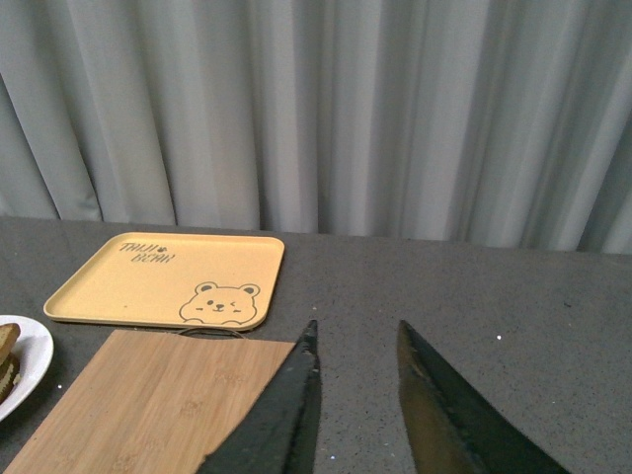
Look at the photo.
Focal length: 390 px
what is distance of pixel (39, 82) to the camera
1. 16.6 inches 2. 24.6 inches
2.
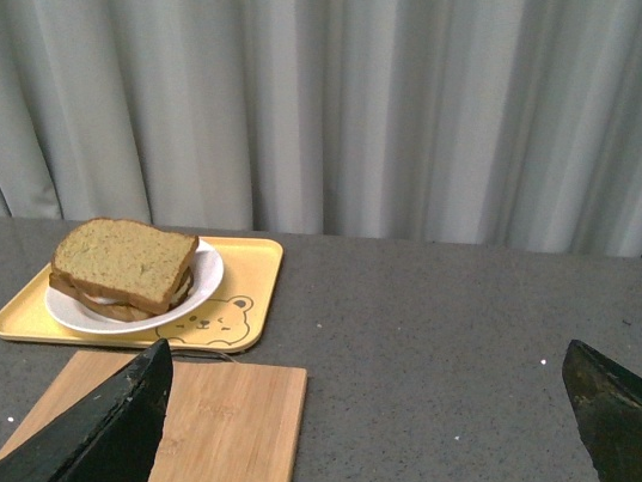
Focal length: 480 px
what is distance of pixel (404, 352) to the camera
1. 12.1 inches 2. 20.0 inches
2.
